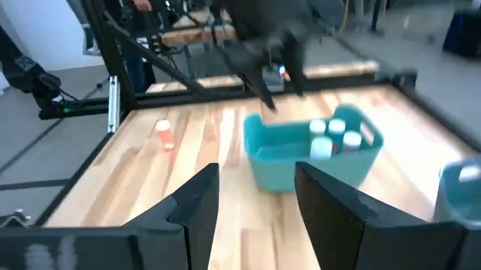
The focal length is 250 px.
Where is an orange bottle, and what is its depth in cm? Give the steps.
Pixel: (164, 134)
Edge pixels: (160, 120), (170, 150)
Size in the image = sqrt((170 - 160)**2 + (150 - 120)**2) = 32 px
True size ~ 6.7 cm
Distance from the camera = focal length * true size / size in the image = 250 * 6.7 / 32 = 52.3 cm
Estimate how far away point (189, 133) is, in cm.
57.0
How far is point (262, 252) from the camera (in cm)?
30.7
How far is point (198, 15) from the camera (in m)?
1.83
